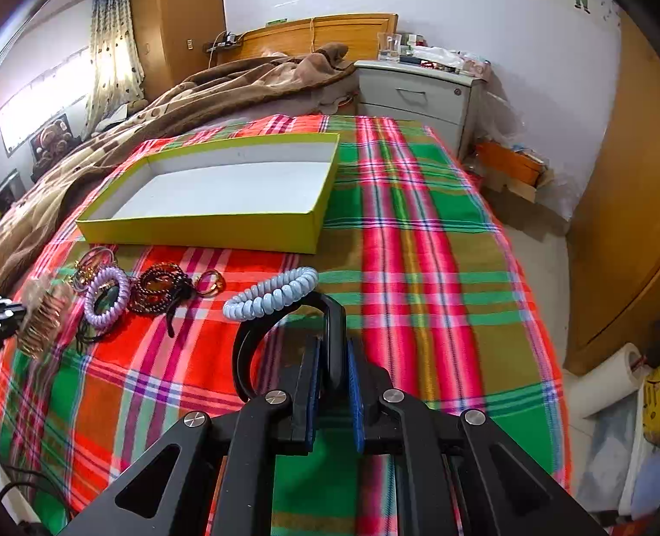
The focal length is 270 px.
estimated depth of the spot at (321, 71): 73.9 cm
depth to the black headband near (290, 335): 14.1 cm
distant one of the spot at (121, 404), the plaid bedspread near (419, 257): the plaid bedspread near (419, 257)
